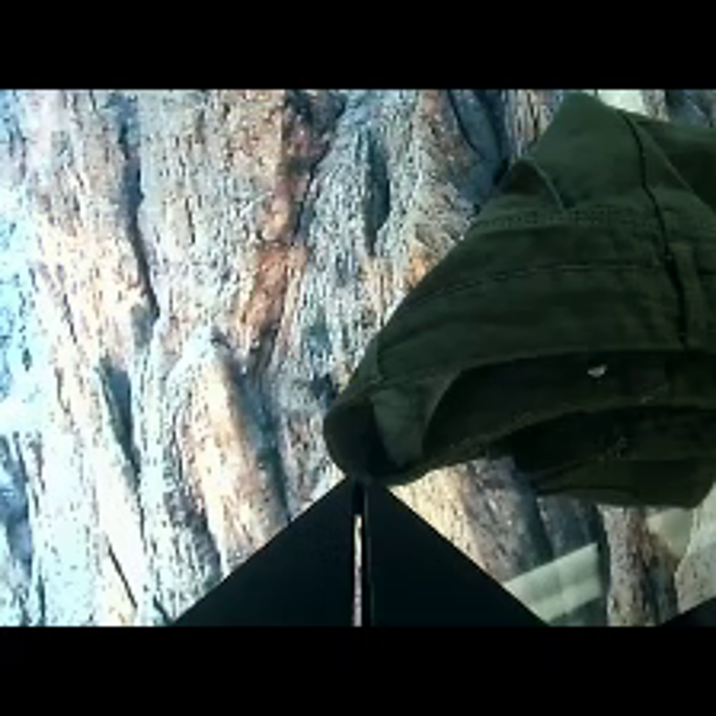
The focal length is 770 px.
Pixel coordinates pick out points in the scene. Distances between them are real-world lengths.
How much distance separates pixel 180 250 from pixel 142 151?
0.057 metres

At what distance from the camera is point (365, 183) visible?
45.1cm

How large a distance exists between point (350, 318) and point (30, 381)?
0.174m

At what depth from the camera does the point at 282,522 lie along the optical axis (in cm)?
41.8

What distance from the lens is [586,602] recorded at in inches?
18.87

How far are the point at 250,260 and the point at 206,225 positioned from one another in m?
0.031

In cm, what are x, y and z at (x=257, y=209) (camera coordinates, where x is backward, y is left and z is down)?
(-42.9, 4.3, -9.0)

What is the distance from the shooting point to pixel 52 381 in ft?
1.285

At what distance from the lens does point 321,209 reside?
440 mm

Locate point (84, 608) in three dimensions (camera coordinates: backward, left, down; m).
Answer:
(-0.385, 0.126, 0.120)

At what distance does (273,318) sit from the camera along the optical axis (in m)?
0.426

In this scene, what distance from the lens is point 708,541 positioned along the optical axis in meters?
0.506

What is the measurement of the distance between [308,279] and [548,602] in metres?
0.246

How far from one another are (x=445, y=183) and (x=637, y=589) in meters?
0.285

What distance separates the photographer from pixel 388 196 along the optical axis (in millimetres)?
454

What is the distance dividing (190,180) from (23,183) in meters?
0.085

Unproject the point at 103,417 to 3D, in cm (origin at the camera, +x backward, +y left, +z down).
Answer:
(-39.6, 11.9, 2.4)

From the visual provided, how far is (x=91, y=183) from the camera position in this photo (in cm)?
40.6
